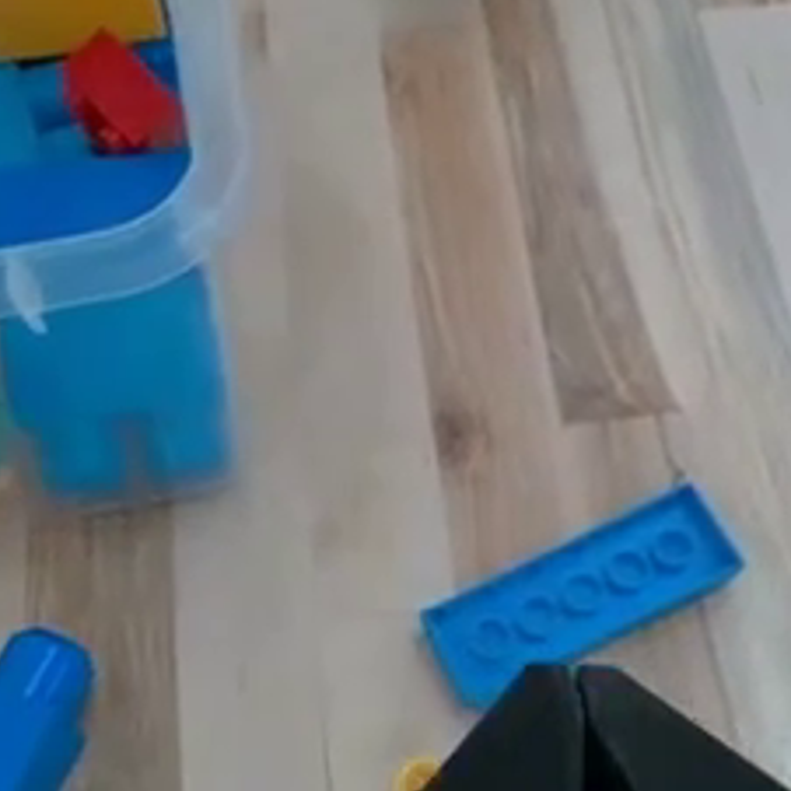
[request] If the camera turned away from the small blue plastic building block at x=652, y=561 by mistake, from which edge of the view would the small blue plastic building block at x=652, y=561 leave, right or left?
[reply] Right.
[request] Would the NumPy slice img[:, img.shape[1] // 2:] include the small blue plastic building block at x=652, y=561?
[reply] Yes.
